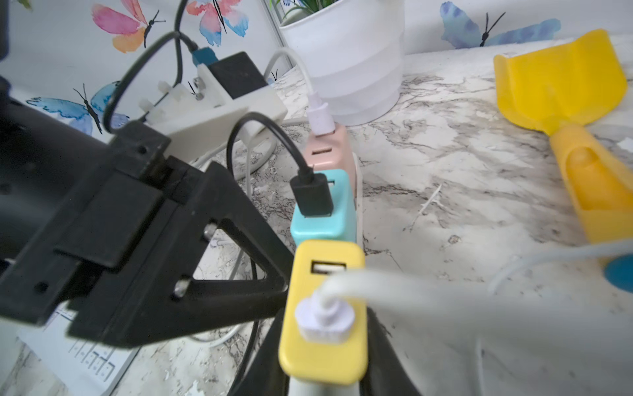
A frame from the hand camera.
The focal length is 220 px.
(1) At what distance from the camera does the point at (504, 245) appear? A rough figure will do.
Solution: Around 126 millimeters.
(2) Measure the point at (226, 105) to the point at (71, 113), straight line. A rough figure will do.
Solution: Around 546 millimeters.
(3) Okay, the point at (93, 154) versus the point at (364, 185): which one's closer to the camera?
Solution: The point at (93, 154).
